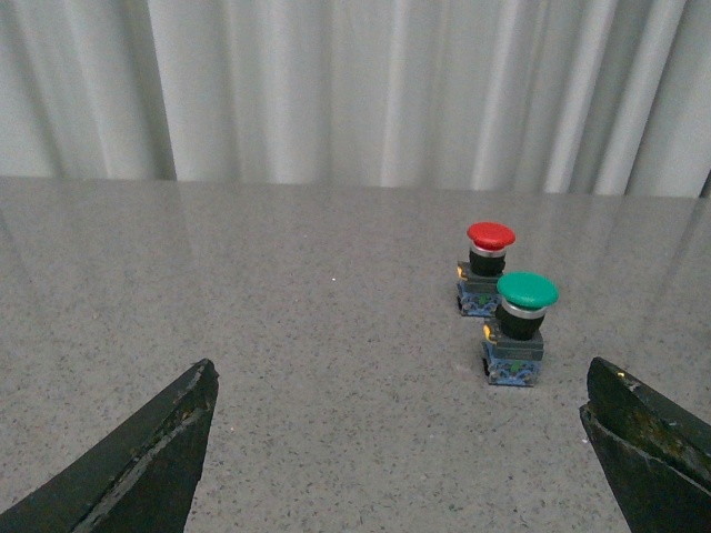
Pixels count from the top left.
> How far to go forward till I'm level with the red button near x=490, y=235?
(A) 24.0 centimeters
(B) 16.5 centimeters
A
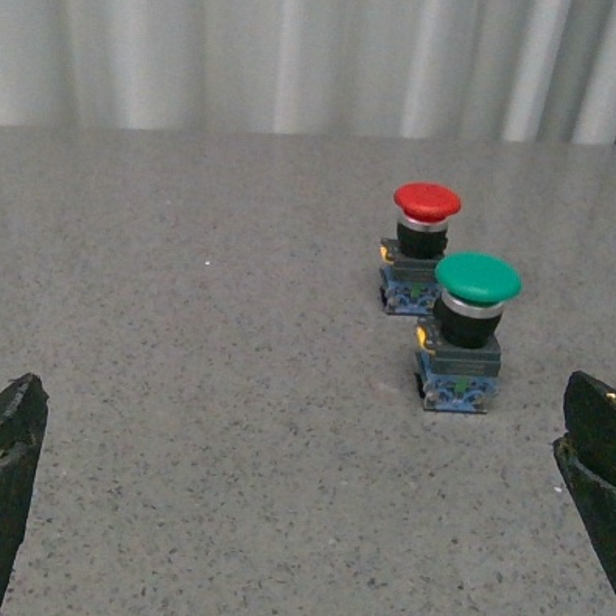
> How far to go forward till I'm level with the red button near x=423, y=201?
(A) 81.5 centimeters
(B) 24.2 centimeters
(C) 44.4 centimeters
B
